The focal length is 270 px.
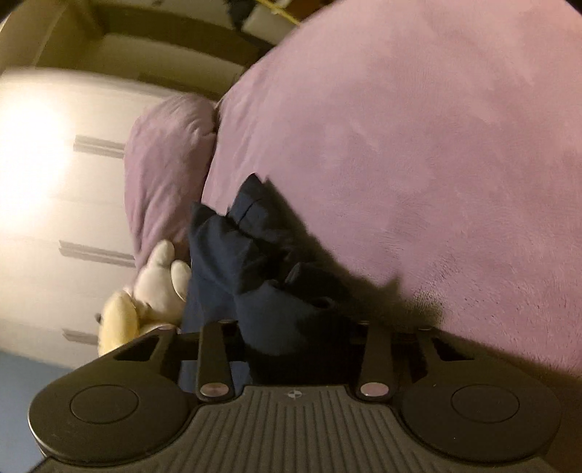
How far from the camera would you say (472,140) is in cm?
8.1

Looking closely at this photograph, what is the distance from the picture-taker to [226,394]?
2.14 inches

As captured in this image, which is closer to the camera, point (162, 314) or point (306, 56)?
point (306, 56)

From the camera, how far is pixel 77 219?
4.926ft

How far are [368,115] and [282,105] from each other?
5.41 inches

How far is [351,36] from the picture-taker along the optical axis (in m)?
0.15

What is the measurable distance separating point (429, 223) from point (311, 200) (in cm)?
9.3

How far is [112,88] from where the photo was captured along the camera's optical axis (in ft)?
4.31

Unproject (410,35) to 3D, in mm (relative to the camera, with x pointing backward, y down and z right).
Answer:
(-105, -117, 64)

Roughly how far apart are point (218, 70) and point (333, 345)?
3.75 m

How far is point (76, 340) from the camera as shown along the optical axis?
5.540 feet

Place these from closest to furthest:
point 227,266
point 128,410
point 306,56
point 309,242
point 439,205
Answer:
point 128,410, point 439,205, point 227,266, point 309,242, point 306,56

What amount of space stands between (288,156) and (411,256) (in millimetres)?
149

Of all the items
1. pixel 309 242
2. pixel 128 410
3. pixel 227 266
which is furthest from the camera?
pixel 309 242

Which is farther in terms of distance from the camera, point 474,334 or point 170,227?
point 170,227

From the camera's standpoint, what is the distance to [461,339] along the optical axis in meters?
0.08

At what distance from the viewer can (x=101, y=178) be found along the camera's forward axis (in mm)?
1512

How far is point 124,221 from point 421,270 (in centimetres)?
205.7

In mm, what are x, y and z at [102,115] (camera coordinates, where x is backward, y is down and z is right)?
(-1356, -901, -1330)

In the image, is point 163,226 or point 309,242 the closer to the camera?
point 309,242

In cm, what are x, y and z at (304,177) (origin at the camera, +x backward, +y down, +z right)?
(-19.0, -4.9, 0.7)

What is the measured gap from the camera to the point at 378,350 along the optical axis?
7.3 cm

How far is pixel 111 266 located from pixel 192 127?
1.73 metres
